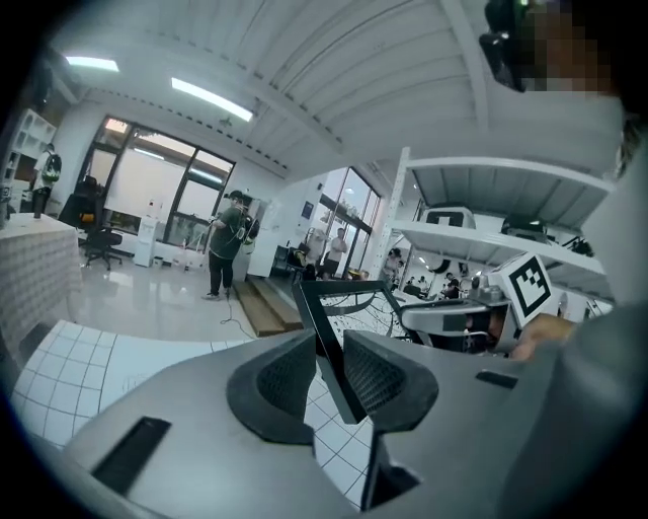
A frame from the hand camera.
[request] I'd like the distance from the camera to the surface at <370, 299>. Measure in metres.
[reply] Roughly 0.19 m.
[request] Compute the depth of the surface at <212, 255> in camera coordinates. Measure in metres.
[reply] Roughly 2.04 m.
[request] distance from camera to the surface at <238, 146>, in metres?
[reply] Roughly 2.70 m.
